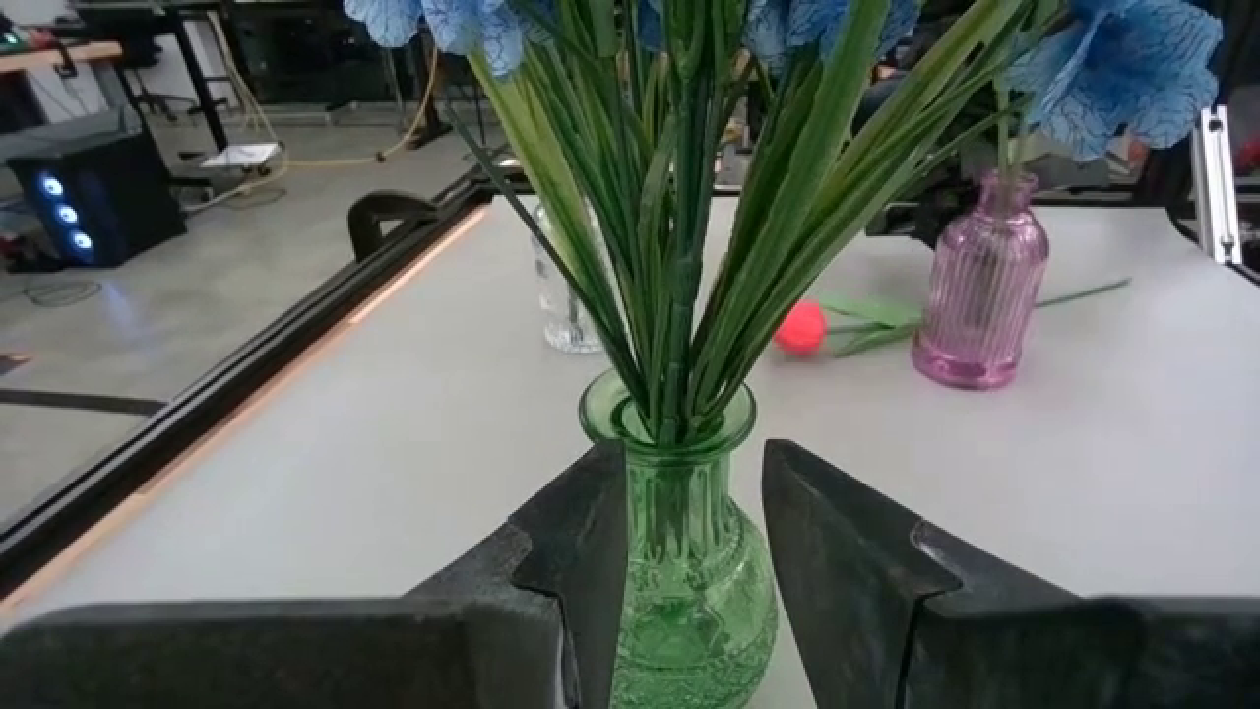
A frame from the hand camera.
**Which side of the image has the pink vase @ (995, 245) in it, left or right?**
right

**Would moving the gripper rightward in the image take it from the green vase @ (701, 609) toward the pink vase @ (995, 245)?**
yes

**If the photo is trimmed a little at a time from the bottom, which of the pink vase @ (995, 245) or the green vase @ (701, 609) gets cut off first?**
the green vase

